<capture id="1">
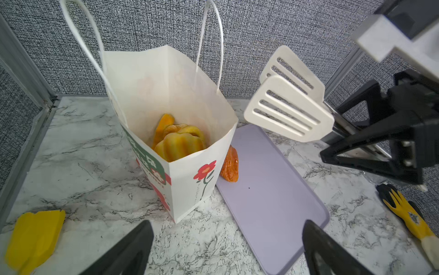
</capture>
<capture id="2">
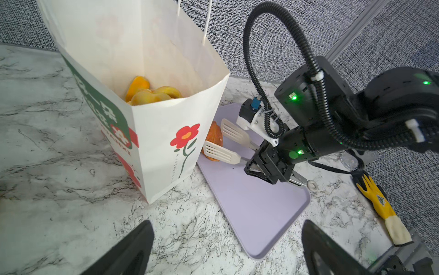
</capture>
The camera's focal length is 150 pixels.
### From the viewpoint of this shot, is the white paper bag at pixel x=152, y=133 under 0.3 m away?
yes

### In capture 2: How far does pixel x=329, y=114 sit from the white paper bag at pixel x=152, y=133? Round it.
0.20 m

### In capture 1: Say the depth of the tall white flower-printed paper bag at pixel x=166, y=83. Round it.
0.33 m

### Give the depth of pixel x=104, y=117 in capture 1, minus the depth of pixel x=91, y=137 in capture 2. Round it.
0.14 m

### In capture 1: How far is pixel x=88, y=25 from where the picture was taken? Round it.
0.41 m

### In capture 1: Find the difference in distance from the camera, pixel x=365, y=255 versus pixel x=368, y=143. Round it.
0.27 m

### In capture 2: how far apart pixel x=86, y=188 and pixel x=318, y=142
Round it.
0.41 m

